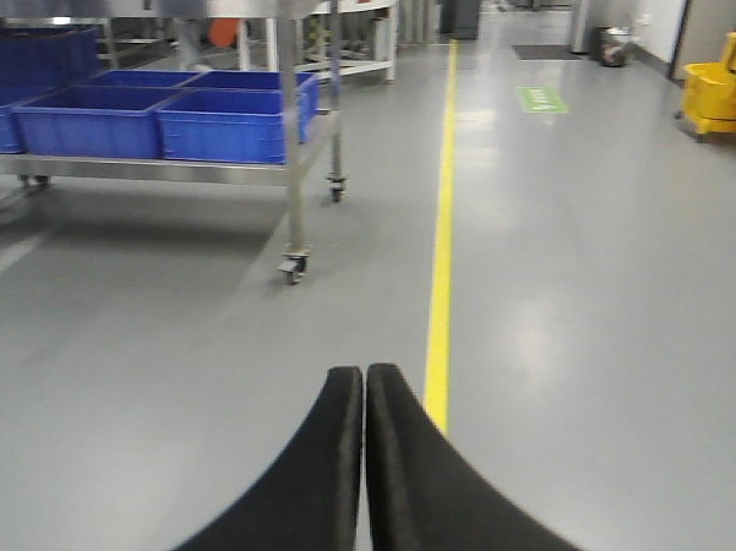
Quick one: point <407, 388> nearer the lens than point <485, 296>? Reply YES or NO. YES.
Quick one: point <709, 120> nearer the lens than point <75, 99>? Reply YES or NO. NO.
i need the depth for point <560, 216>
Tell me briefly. Point <560, 216> has a depth from the camera of 8.4 ft.
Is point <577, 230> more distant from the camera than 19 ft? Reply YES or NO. NO.
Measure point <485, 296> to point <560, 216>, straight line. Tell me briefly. The distance from point <485, 296> to point <560, 216> is 2.6 ft.
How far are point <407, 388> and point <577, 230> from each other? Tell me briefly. Measured point to point, point <407, 388> and point <577, 230> are 8.1 ft apart.
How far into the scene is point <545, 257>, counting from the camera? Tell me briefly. The distance between the lens and point <545, 257> is 7.3 ft.
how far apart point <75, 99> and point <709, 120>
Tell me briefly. Point <75, 99> and point <709, 120> sit about 10.4 ft from each other.
